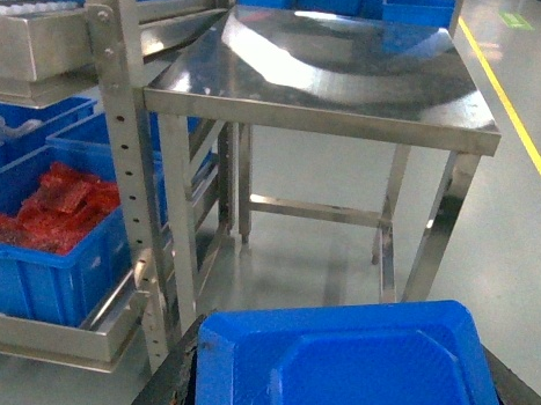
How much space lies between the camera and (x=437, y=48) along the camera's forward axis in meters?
1.047

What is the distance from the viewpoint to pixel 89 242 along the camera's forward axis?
2.838 ft

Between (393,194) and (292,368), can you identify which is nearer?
(292,368)

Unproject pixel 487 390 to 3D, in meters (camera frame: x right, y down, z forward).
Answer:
(0.033, 0.029, 0.069)

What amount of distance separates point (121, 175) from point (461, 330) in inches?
30.77

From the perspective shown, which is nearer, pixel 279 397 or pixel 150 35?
pixel 279 397

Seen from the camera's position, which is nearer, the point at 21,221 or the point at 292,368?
the point at 292,368

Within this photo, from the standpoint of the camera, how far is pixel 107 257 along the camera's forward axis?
0.934m

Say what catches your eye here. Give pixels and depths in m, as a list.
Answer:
- steel rack (132, 172): 0.795 m
- blue bin (35, 273): 0.831 m
- bottom shelf (12, 331): 0.891 m
- steel tabletop (346, 71): 0.885 m

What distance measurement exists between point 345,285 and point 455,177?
839 millimetres

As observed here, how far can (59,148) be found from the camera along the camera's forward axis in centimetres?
126.0

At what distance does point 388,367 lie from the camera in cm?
6.7

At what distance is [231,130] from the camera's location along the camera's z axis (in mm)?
1433

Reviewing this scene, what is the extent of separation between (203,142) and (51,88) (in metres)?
0.347

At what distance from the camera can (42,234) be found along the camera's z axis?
3.370 ft

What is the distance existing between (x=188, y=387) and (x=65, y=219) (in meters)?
1.127

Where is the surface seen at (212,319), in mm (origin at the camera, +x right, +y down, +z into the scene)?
(-10, 20, 78)

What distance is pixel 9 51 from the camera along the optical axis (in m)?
0.559
